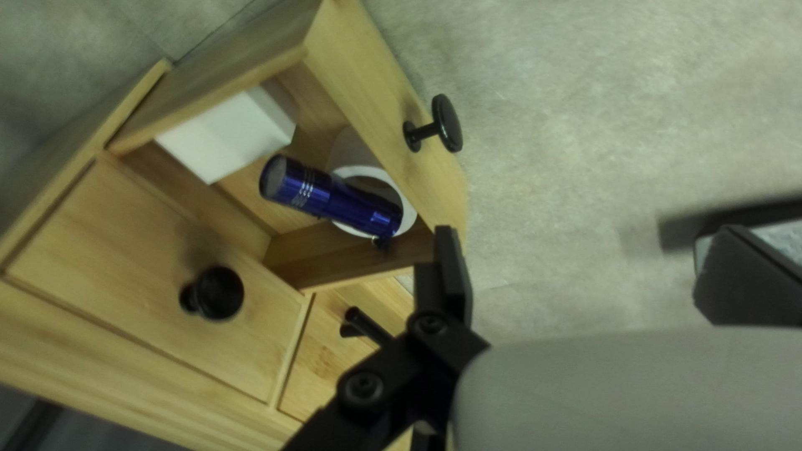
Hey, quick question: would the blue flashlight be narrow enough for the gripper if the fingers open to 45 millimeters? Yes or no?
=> Yes.
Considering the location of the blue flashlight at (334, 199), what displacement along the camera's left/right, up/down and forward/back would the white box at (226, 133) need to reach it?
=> Right by 56 millimeters, down by 34 millimeters, forward by 7 millimeters.
